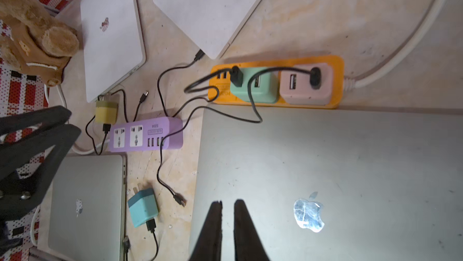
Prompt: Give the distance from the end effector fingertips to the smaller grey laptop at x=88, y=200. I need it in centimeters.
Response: 44.0 cm.

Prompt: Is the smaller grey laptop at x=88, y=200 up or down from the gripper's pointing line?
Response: Down.

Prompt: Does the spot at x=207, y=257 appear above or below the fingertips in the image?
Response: Below.

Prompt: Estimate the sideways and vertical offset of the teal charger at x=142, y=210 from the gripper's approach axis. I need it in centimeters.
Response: Left 13.8 cm and down 16.8 cm.

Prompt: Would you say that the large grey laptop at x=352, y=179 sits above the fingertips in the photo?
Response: Yes.

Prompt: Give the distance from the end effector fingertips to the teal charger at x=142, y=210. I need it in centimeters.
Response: 25.3 cm.

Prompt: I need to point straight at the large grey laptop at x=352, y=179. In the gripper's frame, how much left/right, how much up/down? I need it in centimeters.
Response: Right 12.6 cm and down 4.2 cm.

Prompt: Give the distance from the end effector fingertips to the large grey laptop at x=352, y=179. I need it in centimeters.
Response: 15.0 cm.

